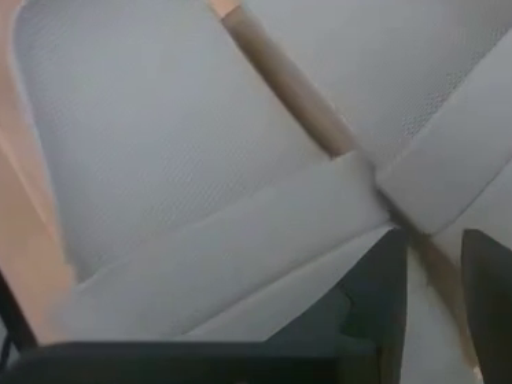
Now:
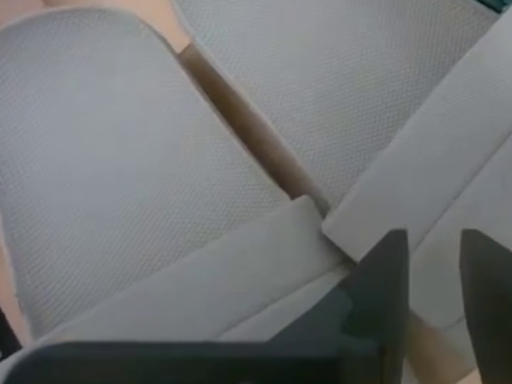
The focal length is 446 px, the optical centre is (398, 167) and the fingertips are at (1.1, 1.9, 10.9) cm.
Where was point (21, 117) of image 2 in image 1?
[65, 69]
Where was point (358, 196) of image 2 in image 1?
[406, 159]
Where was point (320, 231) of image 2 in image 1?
[373, 184]
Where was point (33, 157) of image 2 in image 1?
[78, 107]
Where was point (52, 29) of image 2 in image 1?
out of view
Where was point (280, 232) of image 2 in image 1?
[323, 188]
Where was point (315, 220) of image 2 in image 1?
[363, 175]
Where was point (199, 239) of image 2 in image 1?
[239, 193]
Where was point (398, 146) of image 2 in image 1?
[448, 111]
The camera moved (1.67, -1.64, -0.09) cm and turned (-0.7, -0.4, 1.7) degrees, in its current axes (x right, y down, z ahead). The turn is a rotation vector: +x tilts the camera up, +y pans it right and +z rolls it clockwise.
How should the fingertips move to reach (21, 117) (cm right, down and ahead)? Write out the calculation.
Match in image 1: (65, 69)
Lens distortion: small
With the camera's turn undone = (65, 69) rotated by (0.7, 0.4, -1.7) degrees = (66, 74)
Parallax in x = 66 - 21 = 45 px
Pixels from centre = 66 - 398 = -332 px
Depth = (focal length * move right - pixels from centre * move ahead) / parallax = (446 * 1.67 - (-332) * (-0.09)) / 45 = (744.82 - 29.88) / 45 = 714.94 / 45 = 15.9 cm
Right of the camera ~ -13.6 cm
Down from the camera ~ -1.8 cm
Offset = (right, down, depth) - fingertips = (-13.6, -1.8, 15.9) - (1.1, 1.9, 10.9) = (-14.7, -3.7, 5.0) cm
Would the fingertips close on that exact spot? no
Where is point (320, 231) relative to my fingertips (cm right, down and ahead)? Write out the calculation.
Match in image 1: (373, 184)
Lens distortion: small
With the camera's turn undone = (373, 184) rotated by (0.7, 0.4, -1.7) degrees = (377, 179)
Parallax in x = 377 - 320 = 57 px
Pixels from centre = 377 - 398 = -21 px
Depth = (focal length * move right - pixels from centre * move ahead) / parallax = (446 * 1.67 - (-21) * (-0.09)) / 57 = (744.82 - 1.89) / 57 = 742.93 / 57 = 13.0 cm
Right of the camera = (x - centre x) * depth / focal length = (320 - 398) * 13.0 / 446 = -2.3 cm
Down from the camera = (y - centre y) * depth / focal length = (231 - 167) * 13.0 / 446 = 1.9 cm
Offset = (right, down, depth) - fingertips = (-2.3, 1.9, 13.0) - (1.1, 1.9, 10.9) = (-3.4, 0.0, 2.1) cm
Would the fingertips close on that exact spot? no
